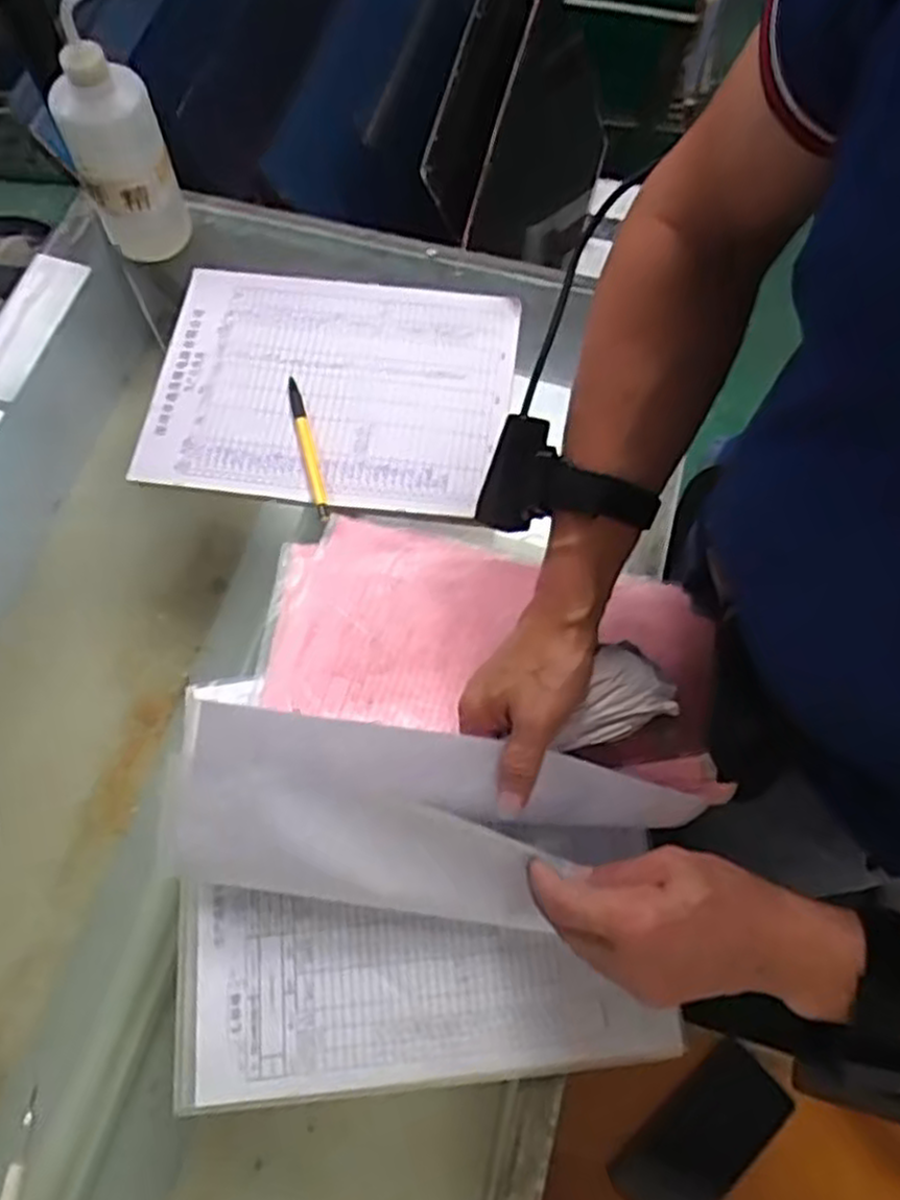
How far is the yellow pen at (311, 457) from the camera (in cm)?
64.6
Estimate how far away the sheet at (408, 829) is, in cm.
49.1
